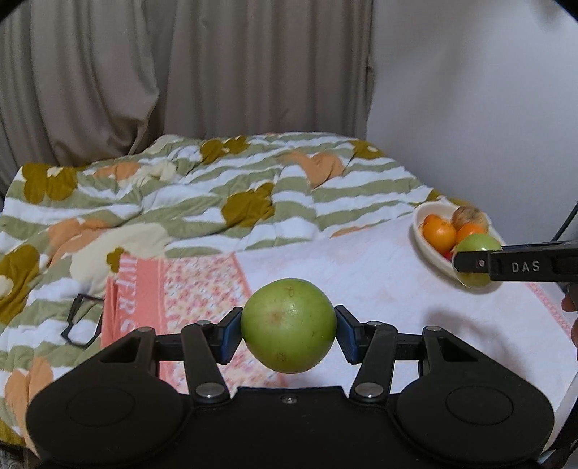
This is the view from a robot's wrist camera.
the spot at pixel (293, 288) depth: 0.131 meters
the spot at pixel (474, 339) depth: 0.283 meters
the spot at pixel (311, 307) depth: 0.125 meters
the spot at pixel (182, 169) depth: 0.929 meters
the spot at pixel (404, 238) depth: 0.426 meters
